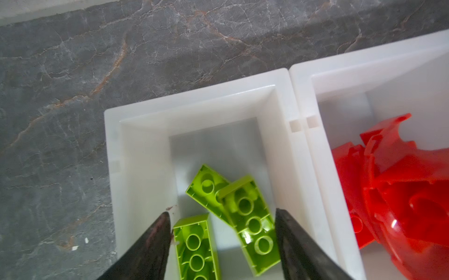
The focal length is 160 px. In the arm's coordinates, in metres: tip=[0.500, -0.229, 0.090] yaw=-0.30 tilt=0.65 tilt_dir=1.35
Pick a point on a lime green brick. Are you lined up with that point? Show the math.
Lime green brick: at (209, 182)
Where the gripper would land if lowered vertically: (225, 206)
Gap right in the picture ≈ -0.016 m
Gap up in the picture ≈ 0.017 m
Picture right, in the arm's axes = (cos(yaw), sin(yaw)) = (cos(-0.30), sin(-0.30)) = (0.955, -0.296)
Picture up, in the arm's axes = (-sin(yaw), cos(yaw)) = (0.296, 0.955)
Move = gap right × picture right + gap up × picture up = -0.016 × (0.955, -0.296) + 0.017 × (0.296, 0.955) = (-0.010, 0.021) m
New position = tip + move = (0.500, -0.229) + (-0.010, 0.021) = (0.490, -0.208) m
Distance to move = √((-0.010)² + 0.021²) = 0.023 m
Lined up (within 0.02 m)? 0.023 ≥ 0.02, so no
